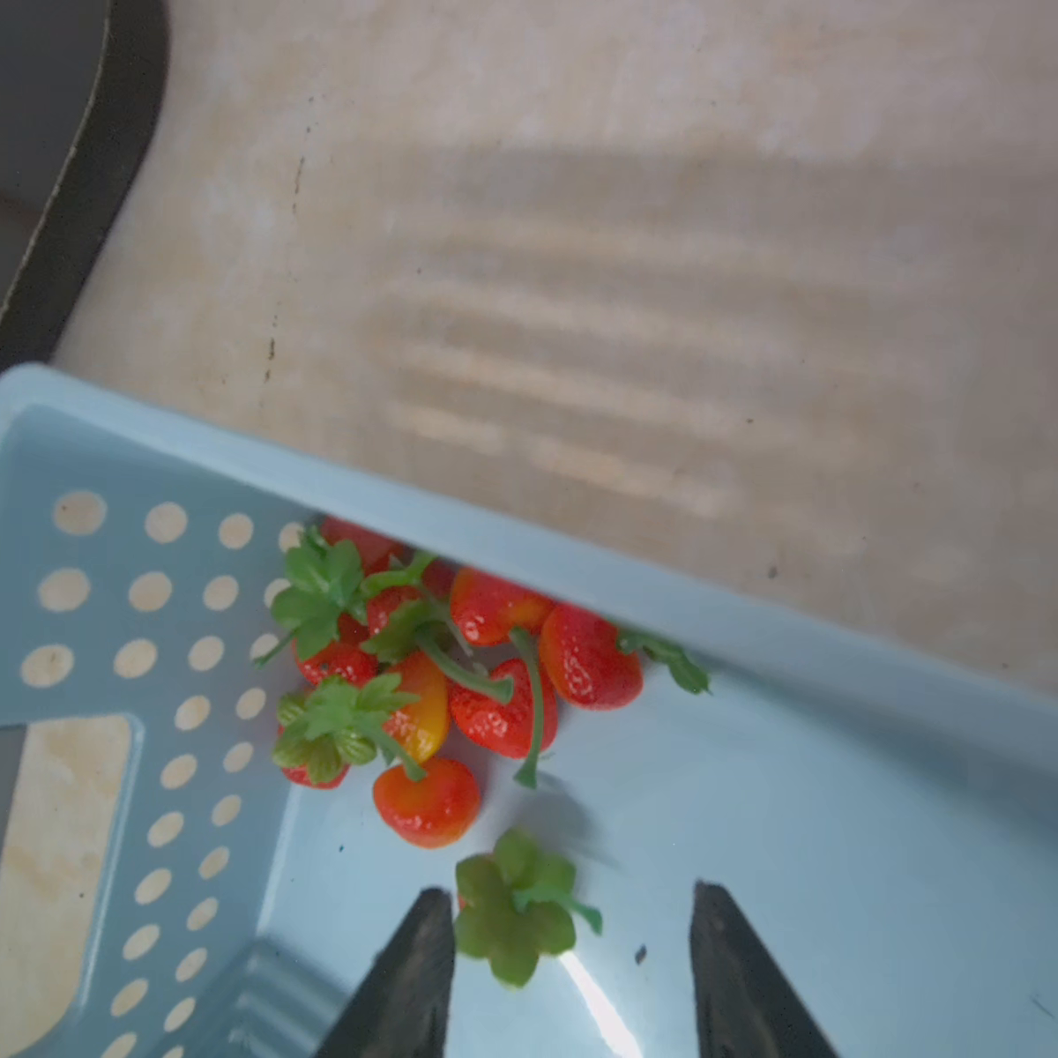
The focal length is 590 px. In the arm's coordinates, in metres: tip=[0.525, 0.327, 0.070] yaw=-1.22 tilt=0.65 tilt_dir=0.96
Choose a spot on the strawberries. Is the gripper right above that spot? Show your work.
Strawberries: at (588, 659)
Spot straight below the gripper: (656, 799)
Gap right in the picture ≈ -0.010 m
Gap up in the picture ≈ 0.030 m
Picture right, in the arm's axes = (cos(yaw), sin(yaw)) = (cos(-1.22), sin(-1.22)) = (0.344, -0.939)
Picture up, in the arm's axes = (-sin(yaw), cos(yaw)) = (0.939, 0.344)
Move = gap right × picture right + gap up × picture up = -0.010 × (0.344, -0.939) + 0.030 × (0.939, 0.344) = (0.025, 0.020) m
Target = tip + move = (0.525, 0.327) + (0.025, 0.020) = (0.550, 0.347) m
Distance to move = √(0.025² + 0.020²) = 0.032 m
Lined up (within 0.02 m)? 0.032 ≥ 0.02, so no
